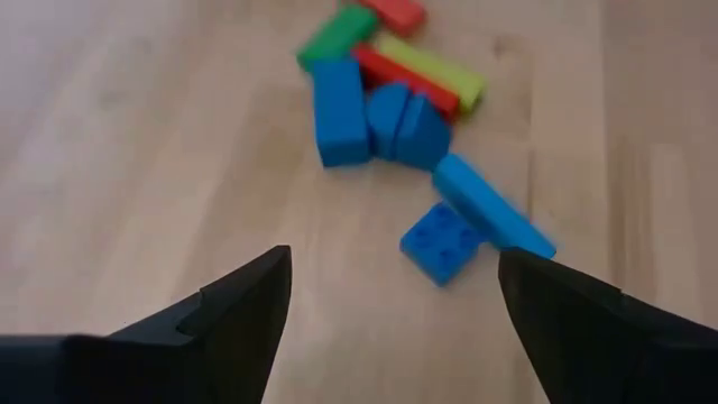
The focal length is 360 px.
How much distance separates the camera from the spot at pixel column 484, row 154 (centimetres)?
23.2 centimetres.

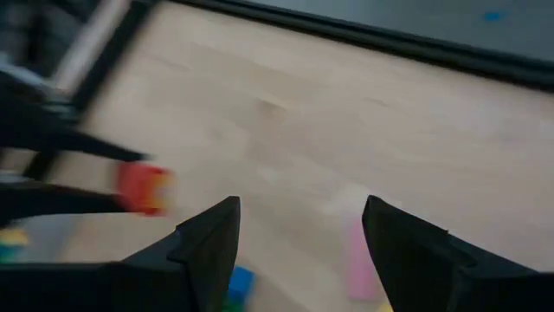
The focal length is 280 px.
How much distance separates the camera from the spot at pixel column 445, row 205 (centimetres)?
26.9 centimetres.

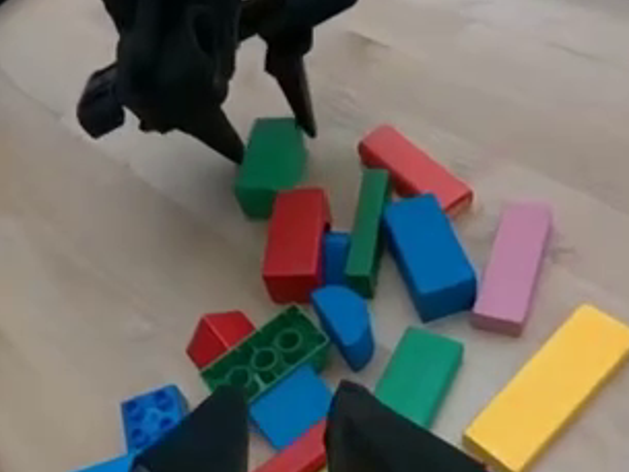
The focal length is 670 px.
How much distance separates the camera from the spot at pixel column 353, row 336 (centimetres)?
33.1 centimetres.

